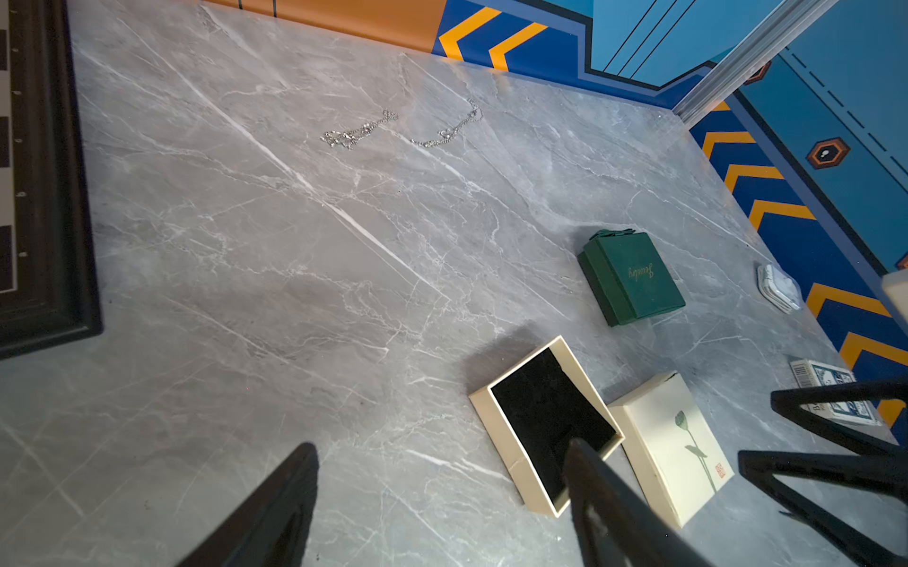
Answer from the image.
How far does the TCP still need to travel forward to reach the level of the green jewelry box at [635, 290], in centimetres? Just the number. 21.3
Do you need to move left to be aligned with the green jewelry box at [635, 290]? no
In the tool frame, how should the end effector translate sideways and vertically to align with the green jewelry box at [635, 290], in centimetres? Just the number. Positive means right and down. 18.9, 6.4
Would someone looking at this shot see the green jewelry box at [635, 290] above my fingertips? yes
